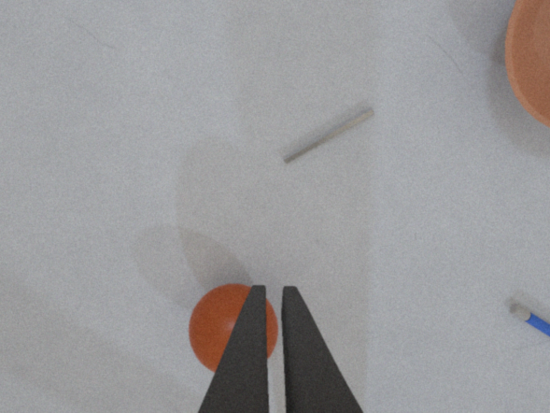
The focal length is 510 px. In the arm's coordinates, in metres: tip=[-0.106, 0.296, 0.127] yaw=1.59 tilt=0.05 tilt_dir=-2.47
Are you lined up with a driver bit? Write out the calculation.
Driver bit: at (329, 135)
Going straight down, the gripper lands at: (274, 111)
Gap right in the picture ≈ 0.031 m
Gap up in the picture ≈ -0.011 m
Picture right, in the arm's axes = (cos(yaw), sin(yaw)) = (cos(1.59), sin(1.59)) = (-0.019, 1.000)
Picture up, in the arm's axes = (-sin(yaw), cos(yaw)) = (-1.000, -0.019)
Move = gap right × picture right + gap up × picture up = 0.031 × (-0.019, 1.000) + (-0.011) × (-1.000, -0.019) = (0.010, 0.031) m
Goal = tip + move = (-0.106, 0.296) + (0.010, 0.031) = (-0.096, 0.327) m
Distance to move = √(0.010² + 0.031²) = 0.033 m
Lined up (within 0.02 m)? 0.033 ≥ 0.02, so no
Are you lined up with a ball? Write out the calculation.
Ball: at (220, 321)
Going straight down, the gripper lands at: (274, 111)
Gap right in the picture ≈ -0.025 m
Gap up in the picture ≈ -0.111 m
Picture right, in the arm's axes = (cos(yaw), sin(yaw)) = (cos(1.59), sin(1.59)) = (-0.019, 1.000)
Picture up, in the arm's axes = (-sin(yaw), cos(yaw)) = (-1.000, -0.019)
Move = gap right × picture right + gap up × picture up = -0.025 × (-0.019, 1.000) + (-0.111) × (-1.000, -0.019) = (0.111, -0.023) m
Goal = tip + move = (-0.106, 0.296) + (0.111, -0.023) = (0.005, 0.273) m
Distance to move = √(0.111² + (-0.023)²) = 0.113 m
Lined up (within 0.02 m)? 0.113 ≥ 0.02, so no
